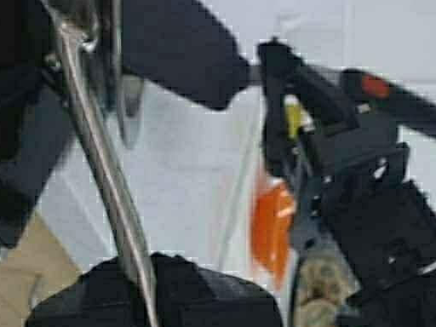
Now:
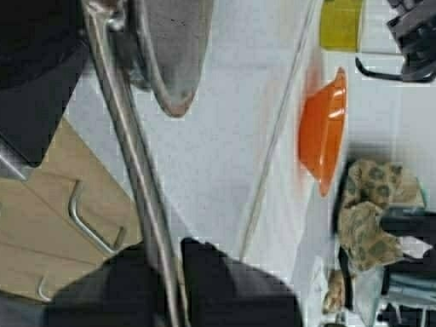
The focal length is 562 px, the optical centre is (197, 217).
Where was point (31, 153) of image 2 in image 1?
[8, 235]
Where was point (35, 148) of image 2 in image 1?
[11, 231]
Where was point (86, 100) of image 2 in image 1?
[58, 194]
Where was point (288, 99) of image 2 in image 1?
[240, 198]
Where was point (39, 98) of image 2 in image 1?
[17, 185]
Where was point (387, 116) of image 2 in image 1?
hidden
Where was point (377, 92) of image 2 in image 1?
hidden
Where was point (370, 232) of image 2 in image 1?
out of view
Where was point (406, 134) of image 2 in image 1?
hidden
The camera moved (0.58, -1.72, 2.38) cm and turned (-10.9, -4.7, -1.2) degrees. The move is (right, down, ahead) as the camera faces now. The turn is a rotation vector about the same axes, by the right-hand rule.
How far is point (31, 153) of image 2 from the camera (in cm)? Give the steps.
In image 1: (8, 235)
Lens distortion: small
Corrected for the turn = (8, 235) rotated by (10.9, 4.7, 1.2) degrees = (57, 125)
Parallax in y = 125 - 153 = -28 px
Pixels from centre = 125 - 217 = -92 px
Depth = (focal length * move down - pixels from centre * move ahead) / parallax = (562 * (-1.72) - (-92) * 2.38) / (-28) = (-966.64 - (-218.96)) / (-28) = -747.68 / (-28) = 26.7 cm
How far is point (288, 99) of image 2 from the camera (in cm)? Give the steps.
In image 1: (240, 198)
Lens distortion: small
Corrected for the turn = (240, 198) rotated by (10.9, 4.7, 1.2) degrees = (290, 90)
Parallax in y = 90 - 99 = -9 px, too small to triangulate
Estimated depth ~ 73.5 cm
